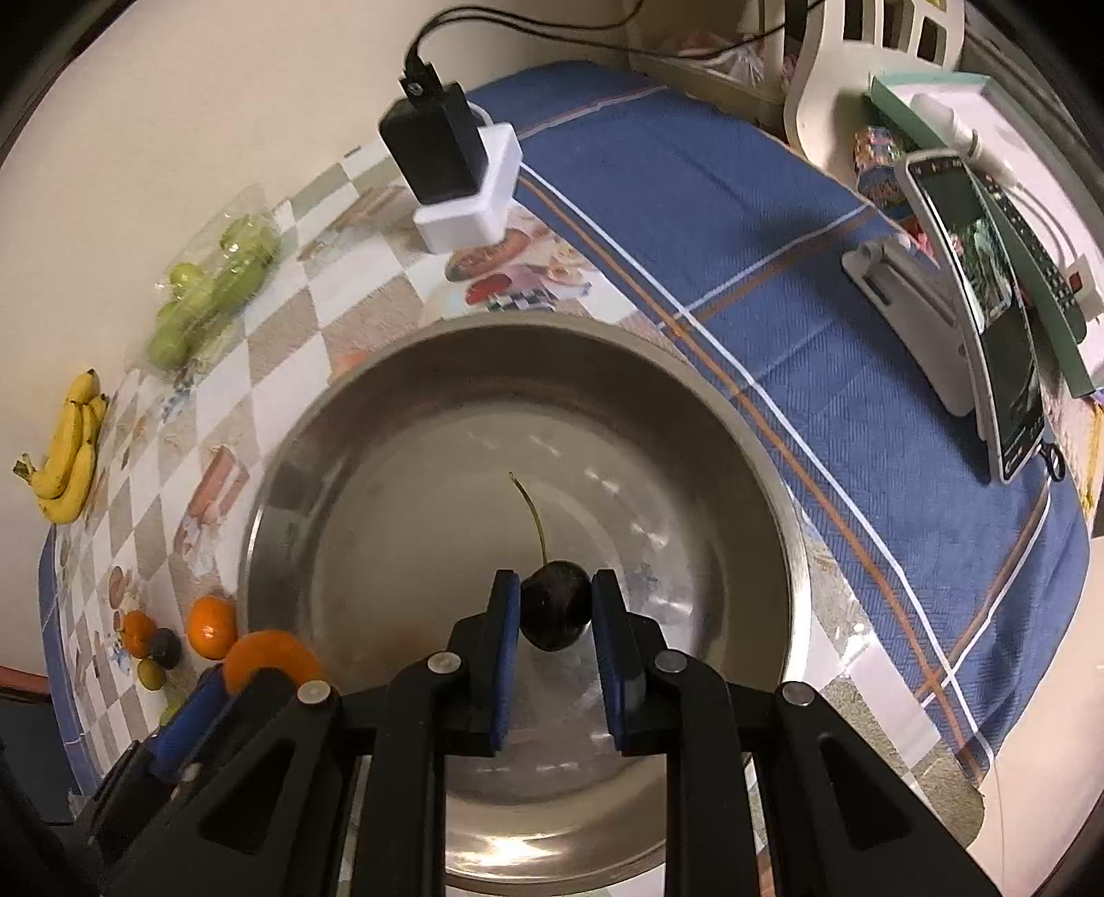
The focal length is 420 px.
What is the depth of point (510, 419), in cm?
18.3
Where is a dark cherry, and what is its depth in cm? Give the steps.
Position in the image: (556, 613)
Edge pixels: (555, 651), (557, 560)
Size in the image = sqrt((557 - 555)^2 + (651 - 560)^2) = 91 px
Actual size ≈ 2.9 cm
Distance = focal length * actual size / size in the image = 420 * 2.9 / 91 = 13.4 cm
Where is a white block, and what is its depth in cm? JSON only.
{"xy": [467, 221], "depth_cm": 20.6}
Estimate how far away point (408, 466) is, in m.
0.188
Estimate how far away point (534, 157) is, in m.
0.246
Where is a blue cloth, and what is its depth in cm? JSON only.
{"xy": [760, 242], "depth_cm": 19.0}
